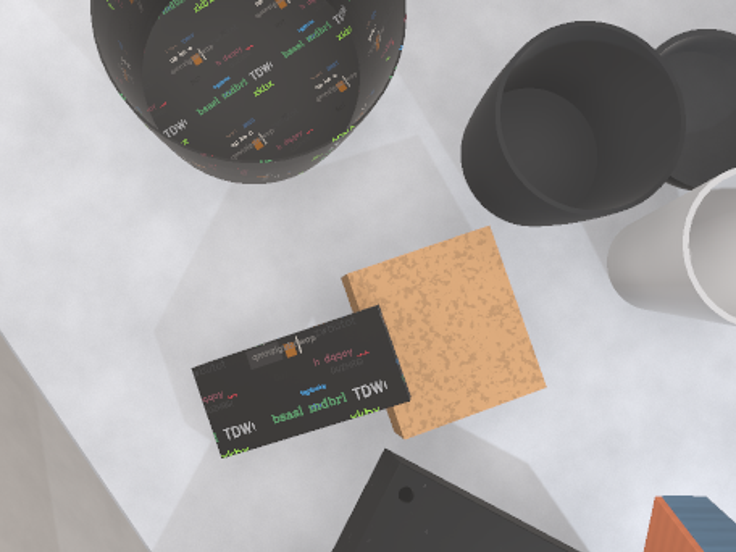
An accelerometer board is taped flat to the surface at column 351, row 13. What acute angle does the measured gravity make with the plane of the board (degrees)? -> 7 deg.
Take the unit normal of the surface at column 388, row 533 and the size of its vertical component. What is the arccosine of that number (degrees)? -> 0 deg.
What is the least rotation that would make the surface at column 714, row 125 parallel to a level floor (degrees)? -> 0 deg.
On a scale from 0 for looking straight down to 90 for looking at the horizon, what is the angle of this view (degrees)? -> 10 deg.
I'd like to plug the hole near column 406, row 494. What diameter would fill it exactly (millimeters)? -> 8 mm.
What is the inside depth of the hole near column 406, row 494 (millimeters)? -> 7 mm.
